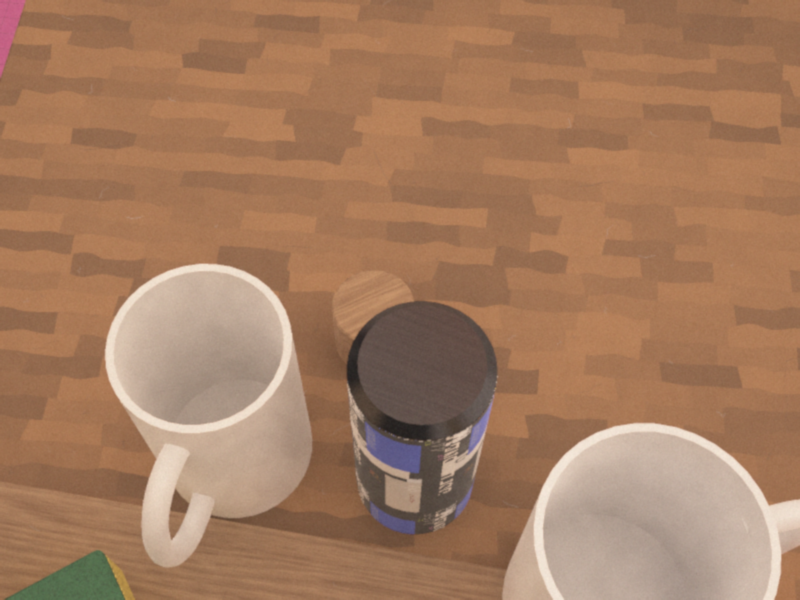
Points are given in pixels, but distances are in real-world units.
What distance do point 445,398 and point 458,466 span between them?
4.7cm

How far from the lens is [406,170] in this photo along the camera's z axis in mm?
559

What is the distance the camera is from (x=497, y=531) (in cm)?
47.1

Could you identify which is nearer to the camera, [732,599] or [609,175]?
[732,599]

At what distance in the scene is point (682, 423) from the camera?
1.625 ft

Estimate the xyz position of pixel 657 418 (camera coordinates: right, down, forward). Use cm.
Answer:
(12.2, 5.6, 49.6)

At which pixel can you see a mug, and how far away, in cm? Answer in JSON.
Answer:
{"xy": [205, 375], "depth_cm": 48.5}

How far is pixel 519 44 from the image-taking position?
1.966ft

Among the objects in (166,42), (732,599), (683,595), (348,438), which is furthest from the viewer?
(166,42)

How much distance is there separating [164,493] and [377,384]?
3.57 inches

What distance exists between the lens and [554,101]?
581mm

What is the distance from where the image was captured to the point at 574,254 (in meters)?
0.537

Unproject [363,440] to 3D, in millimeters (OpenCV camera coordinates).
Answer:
(-13, 52, 384)

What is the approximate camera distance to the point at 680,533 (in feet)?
1.434

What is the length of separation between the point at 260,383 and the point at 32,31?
26.3 centimetres

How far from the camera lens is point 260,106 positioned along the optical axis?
1.896 feet

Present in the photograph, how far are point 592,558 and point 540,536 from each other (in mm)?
116
